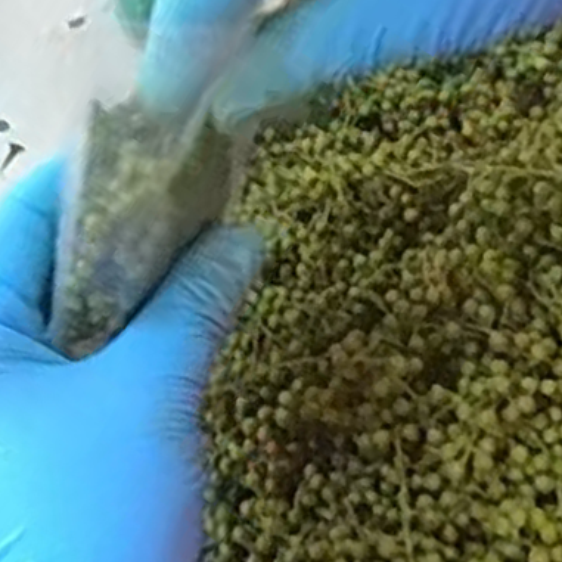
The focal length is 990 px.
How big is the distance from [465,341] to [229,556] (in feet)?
0.35

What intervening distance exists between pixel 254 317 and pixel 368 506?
8.7cm

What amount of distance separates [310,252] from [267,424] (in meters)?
0.06

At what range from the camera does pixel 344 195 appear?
14.11 inches

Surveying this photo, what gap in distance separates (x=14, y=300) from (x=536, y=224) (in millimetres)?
169

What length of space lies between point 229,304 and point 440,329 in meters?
0.08

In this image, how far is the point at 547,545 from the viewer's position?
270 mm

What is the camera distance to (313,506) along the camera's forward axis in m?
0.32

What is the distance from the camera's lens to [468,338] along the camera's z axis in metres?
0.30

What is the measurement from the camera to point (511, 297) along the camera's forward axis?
0.987 ft

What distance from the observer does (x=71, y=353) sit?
248mm

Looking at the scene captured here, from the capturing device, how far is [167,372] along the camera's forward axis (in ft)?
0.78

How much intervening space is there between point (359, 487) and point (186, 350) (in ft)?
0.30

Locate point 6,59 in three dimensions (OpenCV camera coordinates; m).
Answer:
(-0.123, -0.099, 0.430)

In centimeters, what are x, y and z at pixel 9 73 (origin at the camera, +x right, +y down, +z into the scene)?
(-12.0, -9.2, 42.6)

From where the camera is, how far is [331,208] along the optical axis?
36.1 cm

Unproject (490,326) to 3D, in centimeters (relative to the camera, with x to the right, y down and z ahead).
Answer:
(6.3, 1.3, 30.3)

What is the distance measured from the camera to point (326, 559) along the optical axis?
0.30 metres
